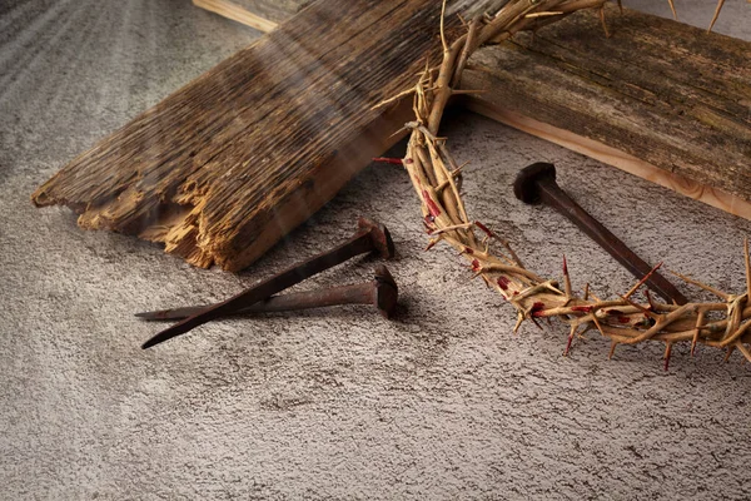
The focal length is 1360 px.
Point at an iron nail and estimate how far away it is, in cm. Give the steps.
Location: (308, 299)
Endpoints: (135, 315), (398, 289)
Span in the image = sqrt((398 - 135)^2 + (315 - 289)^2) = 264 px
True span ≈ 15.5 cm
Distance from the camera = focal length * true span / span in the image = 1360 * 15.5 / 264 = 79.8 cm
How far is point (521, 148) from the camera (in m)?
0.95
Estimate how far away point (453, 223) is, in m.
0.75
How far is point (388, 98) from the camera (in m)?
0.94
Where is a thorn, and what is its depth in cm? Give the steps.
Location: (701, 286)
Endpoints: (670, 271), (729, 297)
Span in the image = sqrt((729 - 670)^2 + (297 - 271)^2) = 64 px
True span ≈ 3.2 cm
Distance from the camera = focal length * true span / span in the image = 1360 * 3.2 / 64 = 68.0 cm
